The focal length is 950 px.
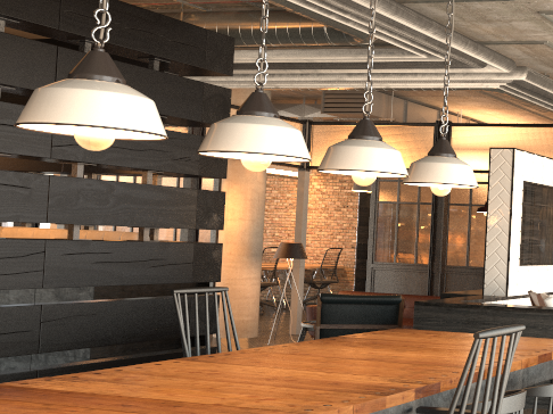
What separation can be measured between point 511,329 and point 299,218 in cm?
997

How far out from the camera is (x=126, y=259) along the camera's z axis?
7099 millimetres

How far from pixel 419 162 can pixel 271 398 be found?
5.62 feet

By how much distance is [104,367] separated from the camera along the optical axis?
22.9ft

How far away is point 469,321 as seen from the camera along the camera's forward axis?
6991mm

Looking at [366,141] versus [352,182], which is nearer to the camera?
[366,141]

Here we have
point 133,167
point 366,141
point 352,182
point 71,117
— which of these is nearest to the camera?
point 71,117

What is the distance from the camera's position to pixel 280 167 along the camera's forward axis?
17.9 meters

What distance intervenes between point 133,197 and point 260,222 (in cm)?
550

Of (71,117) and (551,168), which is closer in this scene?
(71,117)

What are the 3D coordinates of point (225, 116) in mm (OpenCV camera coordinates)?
(-340, -673, 7804)

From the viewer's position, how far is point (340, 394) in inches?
127

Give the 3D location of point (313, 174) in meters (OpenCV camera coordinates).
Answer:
(0.66, -0.60, 18.78)

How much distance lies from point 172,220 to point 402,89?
124 inches

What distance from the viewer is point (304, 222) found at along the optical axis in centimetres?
1300

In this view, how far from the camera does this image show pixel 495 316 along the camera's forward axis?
6.87 metres

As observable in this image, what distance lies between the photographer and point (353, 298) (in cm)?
858

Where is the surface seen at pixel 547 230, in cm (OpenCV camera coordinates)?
(241, 22, 880)

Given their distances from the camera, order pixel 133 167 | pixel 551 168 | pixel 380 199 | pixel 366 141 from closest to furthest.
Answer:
pixel 366 141, pixel 133 167, pixel 551 168, pixel 380 199

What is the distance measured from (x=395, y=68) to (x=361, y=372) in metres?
4.85

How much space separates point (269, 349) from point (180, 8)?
4.83m

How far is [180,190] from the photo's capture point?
7458 mm

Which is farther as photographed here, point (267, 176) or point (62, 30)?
point (267, 176)
